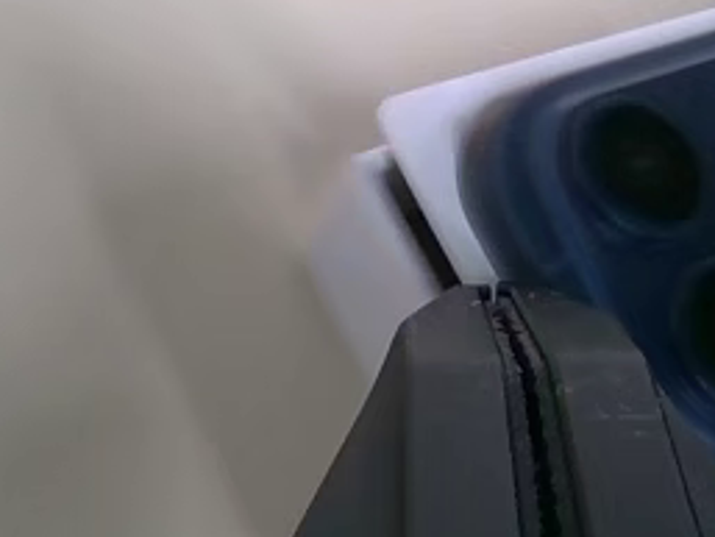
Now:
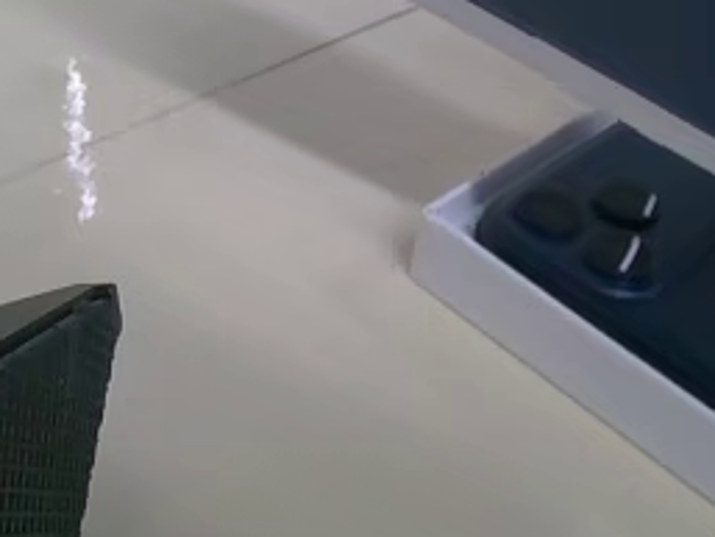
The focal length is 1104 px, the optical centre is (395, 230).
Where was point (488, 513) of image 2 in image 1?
out of view
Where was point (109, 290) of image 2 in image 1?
on the gripper
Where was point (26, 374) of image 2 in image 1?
on the gripper
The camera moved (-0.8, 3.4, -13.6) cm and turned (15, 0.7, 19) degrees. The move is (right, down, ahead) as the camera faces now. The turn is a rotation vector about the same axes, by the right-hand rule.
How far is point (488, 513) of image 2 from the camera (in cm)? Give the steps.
Match in image 1: out of view, so can't triangulate
Estimated depth ≈ 20.5 cm
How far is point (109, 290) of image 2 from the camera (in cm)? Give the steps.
Match in image 1: it moves with the camera, so can't triangulate
Estimated depth ≈ 10.1 cm
